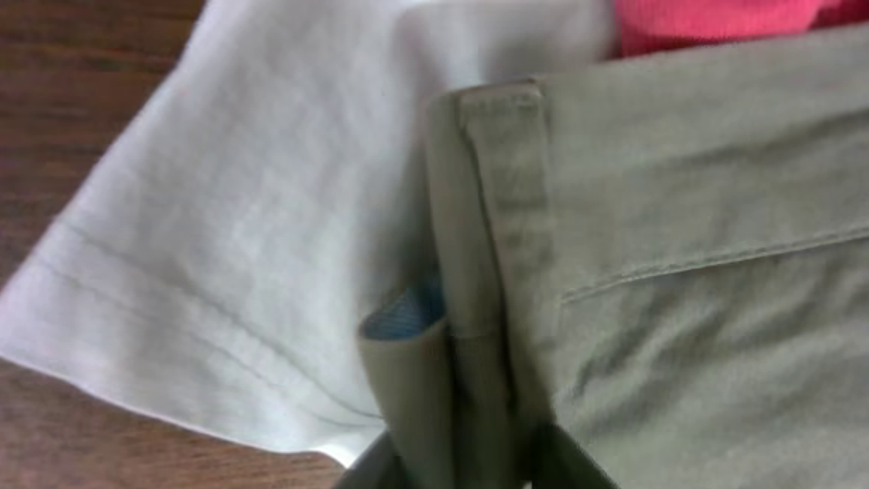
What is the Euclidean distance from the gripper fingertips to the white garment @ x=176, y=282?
6.1 cm
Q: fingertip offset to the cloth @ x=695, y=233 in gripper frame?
Right: 4.4 cm, up: 3.7 cm and forward: 2.0 cm
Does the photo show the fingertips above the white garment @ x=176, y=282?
No
